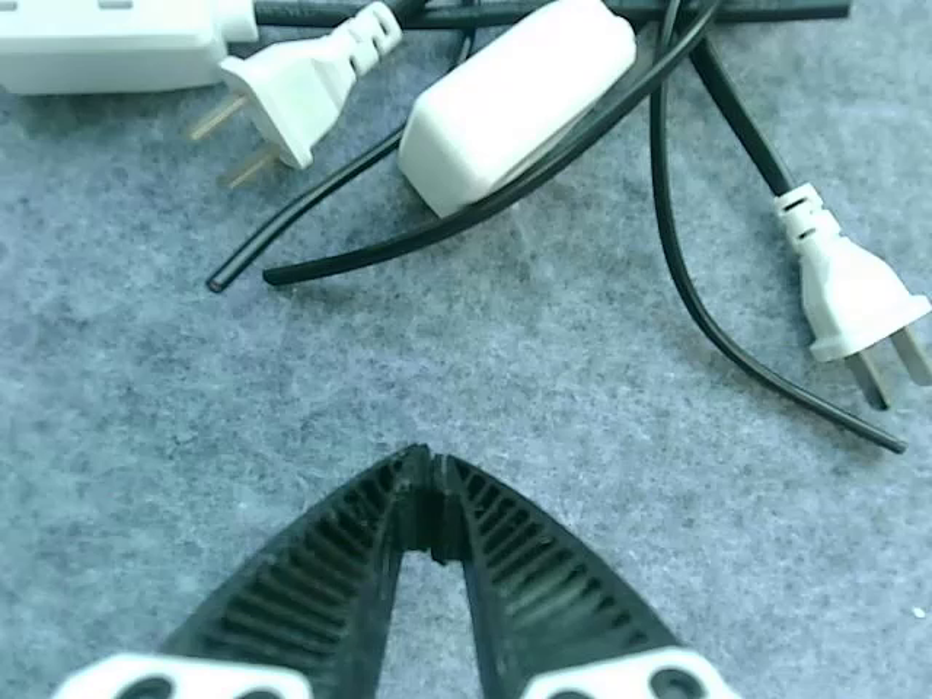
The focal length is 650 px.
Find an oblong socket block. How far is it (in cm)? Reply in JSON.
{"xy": [517, 95], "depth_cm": 12.5}
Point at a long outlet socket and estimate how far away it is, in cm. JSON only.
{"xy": [104, 35], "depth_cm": 14.0}
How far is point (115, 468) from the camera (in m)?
0.139
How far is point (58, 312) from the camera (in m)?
0.143
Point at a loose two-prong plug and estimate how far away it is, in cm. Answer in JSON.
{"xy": [299, 88], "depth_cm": 14.3}
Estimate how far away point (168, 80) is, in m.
0.149
